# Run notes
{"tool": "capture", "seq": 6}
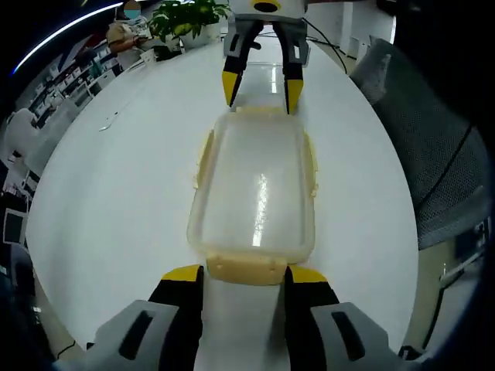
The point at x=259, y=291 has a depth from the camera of 115 mm.
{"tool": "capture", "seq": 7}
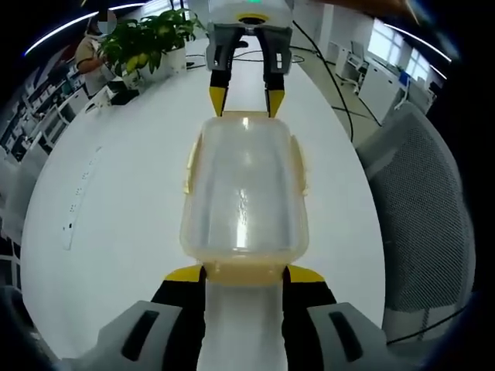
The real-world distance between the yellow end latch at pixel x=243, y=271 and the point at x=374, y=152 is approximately 315 mm.
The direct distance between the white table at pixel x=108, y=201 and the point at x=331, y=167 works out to 394 mm.
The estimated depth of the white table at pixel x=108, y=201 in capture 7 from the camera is 217 mm.
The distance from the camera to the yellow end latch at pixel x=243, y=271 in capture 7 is 110 mm.
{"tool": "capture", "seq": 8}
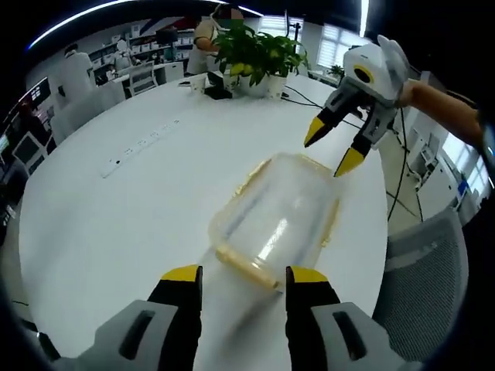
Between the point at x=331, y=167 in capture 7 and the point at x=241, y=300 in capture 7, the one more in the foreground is the point at x=241, y=300 in capture 7.
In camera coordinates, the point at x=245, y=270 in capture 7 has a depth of 110 mm.
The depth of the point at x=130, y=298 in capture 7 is 146 mm.
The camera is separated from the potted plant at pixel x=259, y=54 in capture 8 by 435 mm.
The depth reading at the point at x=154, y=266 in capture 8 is 176 mm.
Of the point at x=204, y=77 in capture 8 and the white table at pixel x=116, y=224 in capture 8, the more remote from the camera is the point at x=204, y=77 in capture 8.
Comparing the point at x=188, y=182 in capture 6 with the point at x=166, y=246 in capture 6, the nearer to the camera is the point at x=166, y=246 in capture 6.
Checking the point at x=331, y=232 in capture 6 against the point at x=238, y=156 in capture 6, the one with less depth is the point at x=331, y=232 in capture 6.
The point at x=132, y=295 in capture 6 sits 113 mm from the camera.
